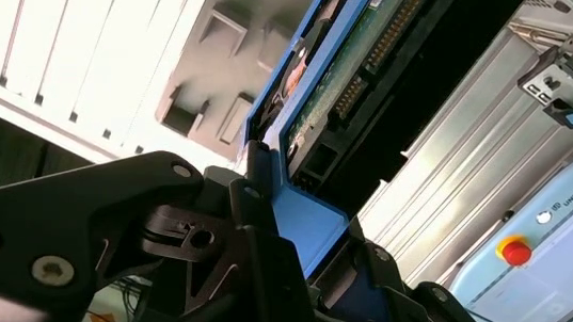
Tell me if the red button would slide into a 8.3 centimetres opening without touching the sides.

Yep

farther from camera: the disk or the red button? Reply in plain English.

Comparing the red button and the disk, the more distant object is the red button.

